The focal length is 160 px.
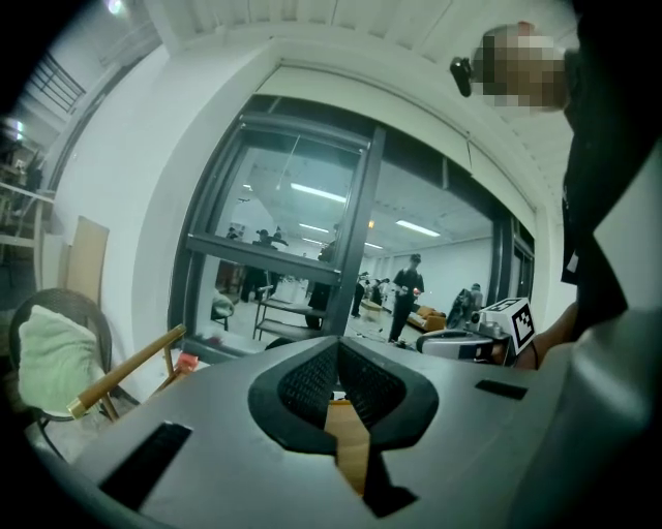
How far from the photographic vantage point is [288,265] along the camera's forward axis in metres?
0.751

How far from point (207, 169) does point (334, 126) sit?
81.6 cm

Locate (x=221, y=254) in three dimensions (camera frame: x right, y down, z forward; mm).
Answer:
(-577, -39, 699)

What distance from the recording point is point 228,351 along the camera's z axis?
0.792 m

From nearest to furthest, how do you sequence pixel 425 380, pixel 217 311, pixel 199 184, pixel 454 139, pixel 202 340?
1. pixel 425 380
2. pixel 199 184
3. pixel 202 340
4. pixel 454 139
5. pixel 217 311

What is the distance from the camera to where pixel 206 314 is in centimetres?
98.8

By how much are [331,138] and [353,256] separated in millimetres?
731

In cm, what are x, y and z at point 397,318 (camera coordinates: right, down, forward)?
(108.5, 97.8, 250.4)

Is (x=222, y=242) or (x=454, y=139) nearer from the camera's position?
(x=222, y=242)

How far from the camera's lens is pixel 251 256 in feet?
2.371

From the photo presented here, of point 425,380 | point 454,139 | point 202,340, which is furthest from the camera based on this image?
point 454,139

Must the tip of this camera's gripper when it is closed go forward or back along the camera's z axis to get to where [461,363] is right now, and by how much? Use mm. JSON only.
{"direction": "back", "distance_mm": 56}

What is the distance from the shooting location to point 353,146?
2.727 ft

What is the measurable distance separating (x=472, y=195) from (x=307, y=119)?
165.4cm

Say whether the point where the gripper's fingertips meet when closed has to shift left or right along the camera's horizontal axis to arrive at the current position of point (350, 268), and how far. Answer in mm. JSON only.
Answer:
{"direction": "right", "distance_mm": 69}

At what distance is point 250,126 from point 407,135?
1.042 metres

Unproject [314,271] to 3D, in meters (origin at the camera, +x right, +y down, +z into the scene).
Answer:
(-0.098, 0.045, 0.773)

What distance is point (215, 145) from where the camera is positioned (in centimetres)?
64.1

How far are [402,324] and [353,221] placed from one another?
7.879 feet

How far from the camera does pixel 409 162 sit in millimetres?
1138

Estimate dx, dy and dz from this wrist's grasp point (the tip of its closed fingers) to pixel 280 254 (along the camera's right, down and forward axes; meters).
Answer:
(-0.273, -0.091, 0.636)

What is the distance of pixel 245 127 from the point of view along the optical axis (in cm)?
72.5

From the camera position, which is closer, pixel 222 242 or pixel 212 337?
pixel 222 242

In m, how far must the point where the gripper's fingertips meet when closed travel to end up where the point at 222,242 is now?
0.835

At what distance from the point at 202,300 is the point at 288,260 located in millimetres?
777

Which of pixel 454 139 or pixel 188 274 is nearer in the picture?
pixel 188 274

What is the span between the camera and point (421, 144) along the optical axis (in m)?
0.897
